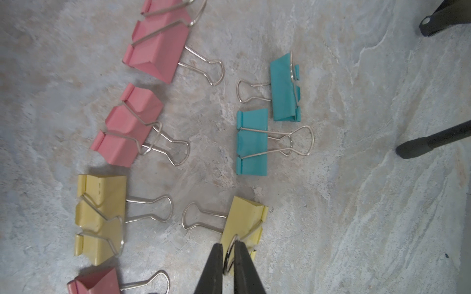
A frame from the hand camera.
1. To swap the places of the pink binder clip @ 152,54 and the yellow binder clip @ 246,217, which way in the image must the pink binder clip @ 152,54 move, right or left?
right
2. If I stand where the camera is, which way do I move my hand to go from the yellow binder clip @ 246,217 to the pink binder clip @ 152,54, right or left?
left
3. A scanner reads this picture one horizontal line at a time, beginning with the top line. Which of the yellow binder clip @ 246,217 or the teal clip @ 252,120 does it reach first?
the teal clip
